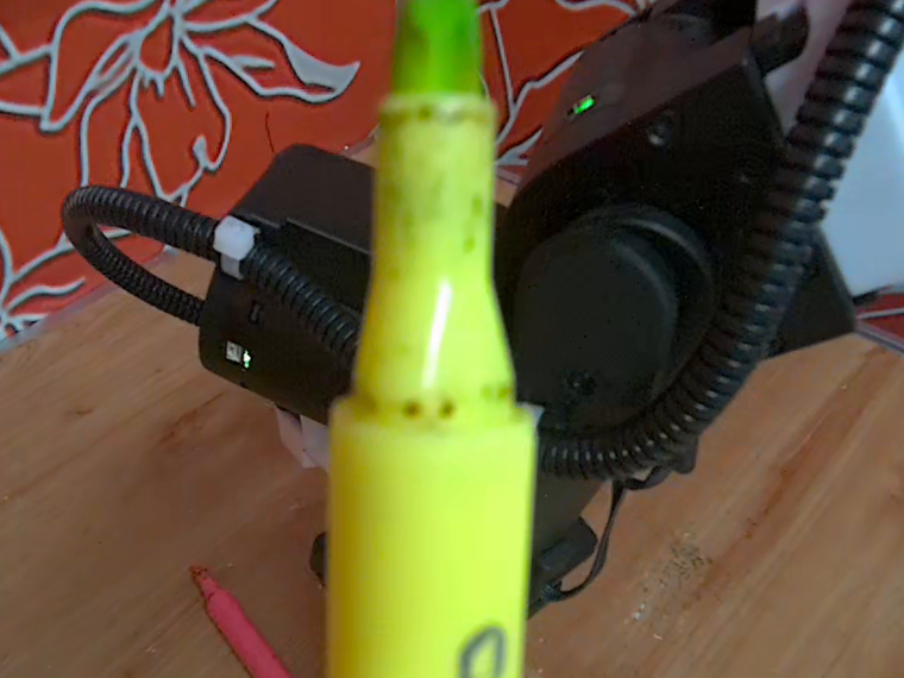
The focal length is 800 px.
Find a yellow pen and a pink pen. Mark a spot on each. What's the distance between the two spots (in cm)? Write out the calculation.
Yellow pen: at (428, 427), depth: about 5.3 cm
Pink pen: at (231, 620), depth: about 40.0 cm
Difference across the image: about 11.5 cm
Depth difference = 40.0 - 5.3 = 34.7 cm
Total distance = sqrt(difference across the image^2 + depth difference^2) = sqrt(11.5^2 + 34.7^2) = 36.6 cm
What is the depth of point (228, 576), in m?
0.43
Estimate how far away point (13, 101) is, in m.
0.53
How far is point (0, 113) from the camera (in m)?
0.52
